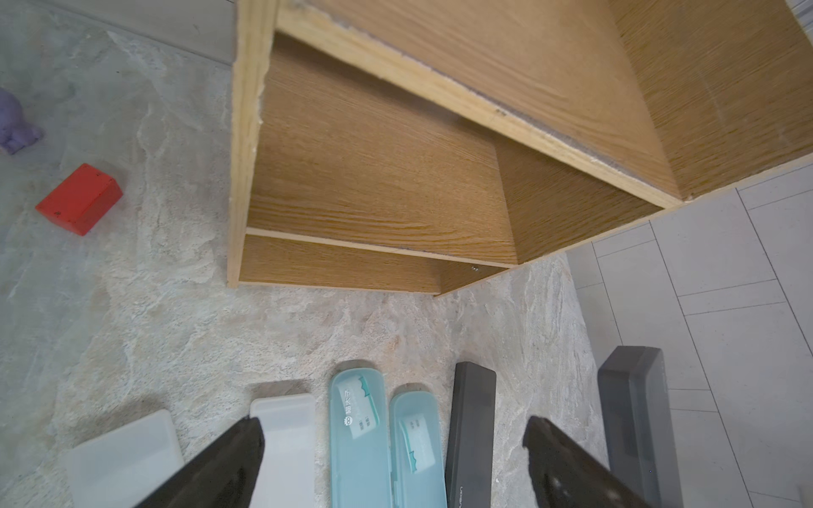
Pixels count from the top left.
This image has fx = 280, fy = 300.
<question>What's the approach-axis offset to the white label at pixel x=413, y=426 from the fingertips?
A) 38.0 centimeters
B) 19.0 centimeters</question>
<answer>B) 19.0 centimeters</answer>
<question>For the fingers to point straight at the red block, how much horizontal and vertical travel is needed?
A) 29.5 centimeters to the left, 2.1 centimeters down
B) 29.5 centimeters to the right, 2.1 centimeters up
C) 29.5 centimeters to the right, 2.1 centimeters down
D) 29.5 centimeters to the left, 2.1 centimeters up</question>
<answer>D) 29.5 centimeters to the left, 2.1 centimeters up</answer>
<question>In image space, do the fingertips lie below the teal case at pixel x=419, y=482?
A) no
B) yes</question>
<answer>A) no</answer>
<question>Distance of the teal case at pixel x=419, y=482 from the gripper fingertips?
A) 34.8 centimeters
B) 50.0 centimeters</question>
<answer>A) 34.8 centimeters</answer>
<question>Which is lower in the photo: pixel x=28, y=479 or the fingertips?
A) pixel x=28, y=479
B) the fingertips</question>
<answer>A) pixel x=28, y=479</answer>
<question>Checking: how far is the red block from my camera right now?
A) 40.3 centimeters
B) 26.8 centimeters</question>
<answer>B) 26.8 centimeters</answer>
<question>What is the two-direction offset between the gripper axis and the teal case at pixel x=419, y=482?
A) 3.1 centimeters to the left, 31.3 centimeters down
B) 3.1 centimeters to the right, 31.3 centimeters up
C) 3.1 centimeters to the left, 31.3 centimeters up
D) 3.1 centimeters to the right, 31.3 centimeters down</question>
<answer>D) 3.1 centimeters to the right, 31.3 centimeters down</answer>
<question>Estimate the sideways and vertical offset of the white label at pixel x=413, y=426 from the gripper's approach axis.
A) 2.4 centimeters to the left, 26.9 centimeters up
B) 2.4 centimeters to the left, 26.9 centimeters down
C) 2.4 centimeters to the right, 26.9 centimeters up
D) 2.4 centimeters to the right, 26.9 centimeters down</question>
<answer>D) 2.4 centimeters to the right, 26.9 centimeters down</answer>
